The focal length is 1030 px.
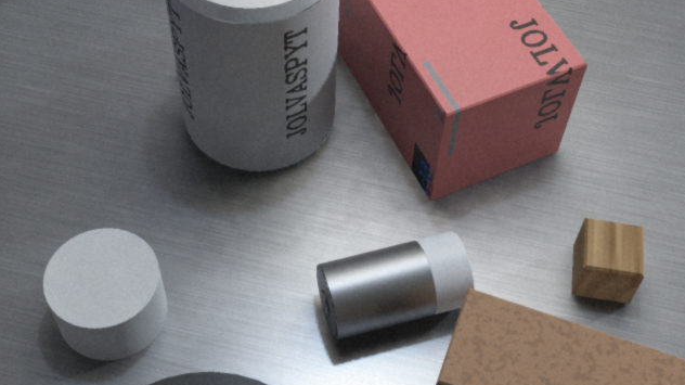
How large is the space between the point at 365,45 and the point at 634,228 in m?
0.152

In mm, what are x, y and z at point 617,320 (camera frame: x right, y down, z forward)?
(122, 57, 454)

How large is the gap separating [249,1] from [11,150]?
16.2 centimetres

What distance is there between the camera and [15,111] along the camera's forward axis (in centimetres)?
50.8

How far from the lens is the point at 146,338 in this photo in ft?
1.431

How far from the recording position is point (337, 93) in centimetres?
52.1

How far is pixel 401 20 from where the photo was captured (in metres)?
0.460

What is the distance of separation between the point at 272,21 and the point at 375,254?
0.350 ft

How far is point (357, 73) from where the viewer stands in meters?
0.519

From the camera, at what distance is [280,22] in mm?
406

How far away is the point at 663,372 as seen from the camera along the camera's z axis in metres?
0.360

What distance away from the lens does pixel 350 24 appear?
1.647 ft

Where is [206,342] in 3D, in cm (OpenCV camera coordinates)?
(-5.8, 6.4, 44.3)

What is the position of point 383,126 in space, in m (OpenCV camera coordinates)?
(0.020, -0.033, 0.510)

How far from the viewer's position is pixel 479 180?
1.611 feet
